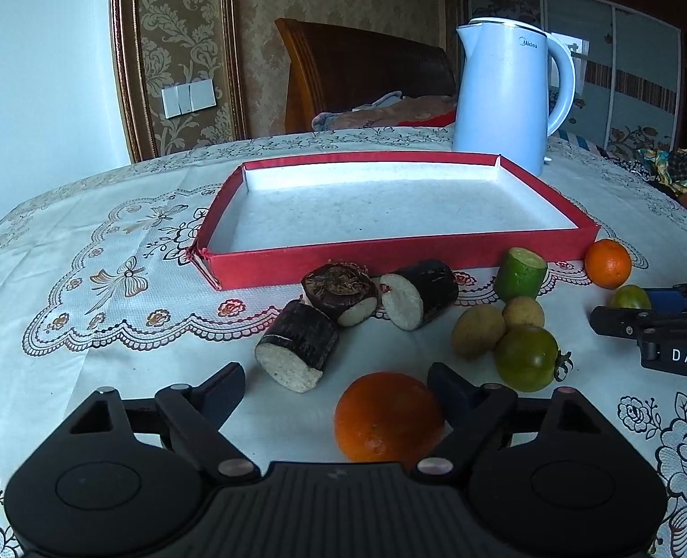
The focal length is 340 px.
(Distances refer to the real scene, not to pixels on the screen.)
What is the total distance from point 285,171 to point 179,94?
707 mm

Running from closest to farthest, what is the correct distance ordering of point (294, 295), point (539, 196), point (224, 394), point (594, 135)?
point (224, 394) < point (294, 295) < point (539, 196) < point (594, 135)

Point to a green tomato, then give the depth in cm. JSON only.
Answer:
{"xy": [527, 357], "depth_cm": 13.9}

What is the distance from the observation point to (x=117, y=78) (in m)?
0.606

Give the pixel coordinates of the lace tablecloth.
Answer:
[90,279]

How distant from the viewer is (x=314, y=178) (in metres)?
0.368

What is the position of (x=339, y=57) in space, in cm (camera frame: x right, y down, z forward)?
(-1.2, -92.3, 120.0)

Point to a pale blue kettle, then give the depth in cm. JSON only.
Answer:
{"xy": [508, 89], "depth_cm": 37.4}

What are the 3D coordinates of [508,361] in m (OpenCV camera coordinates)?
(0.079, 0.039, 0.146)

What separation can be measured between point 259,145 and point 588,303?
1.787 ft

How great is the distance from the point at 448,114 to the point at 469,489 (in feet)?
5.435

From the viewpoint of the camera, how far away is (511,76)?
1.189 feet

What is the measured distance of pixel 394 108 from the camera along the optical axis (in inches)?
51.19

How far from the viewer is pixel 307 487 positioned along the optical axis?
53mm

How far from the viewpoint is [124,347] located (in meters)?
0.180

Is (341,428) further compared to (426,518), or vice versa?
(341,428)

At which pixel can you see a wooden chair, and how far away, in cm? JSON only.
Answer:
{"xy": [362, 71], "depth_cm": 133.8}

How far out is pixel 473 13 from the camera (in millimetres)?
2595

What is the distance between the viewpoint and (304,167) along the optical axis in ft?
1.185

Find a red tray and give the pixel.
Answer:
(385, 268)

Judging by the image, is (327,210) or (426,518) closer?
(426,518)

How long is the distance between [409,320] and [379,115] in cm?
115.3
